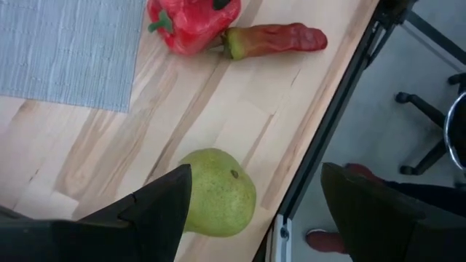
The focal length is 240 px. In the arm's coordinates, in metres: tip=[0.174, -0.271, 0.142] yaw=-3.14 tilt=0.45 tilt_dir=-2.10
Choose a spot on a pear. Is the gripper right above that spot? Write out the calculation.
Pear: pixel (215, 193)
Spot straight below the gripper: (220, 158)
Offset right in the image ≈ -0.007 m
Offset up in the image ≈ -0.027 m
Image right, in the arm's axes = (cos(yaw), sin(yaw)) = (cos(-3.14), sin(-3.14)) = (-1.000, -0.002)
Image up, in the arm's axes = (-sin(yaw), cos(yaw)) = (0.002, -1.000)
Move = offset right · image right + offset up · image up = -0.007 · (-1.000, -0.002) + (-0.027) · (0.002, -1.000) = (0.007, 0.027) m
New position = tip + move = (0.174, -0.271) + (0.007, 0.027) = (0.181, -0.244) m
Distance to move = √(0.007² + 0.027²) = 0.028 m
Lined up (within 0.02 m)? 0.028 ≥ 0.02, so no
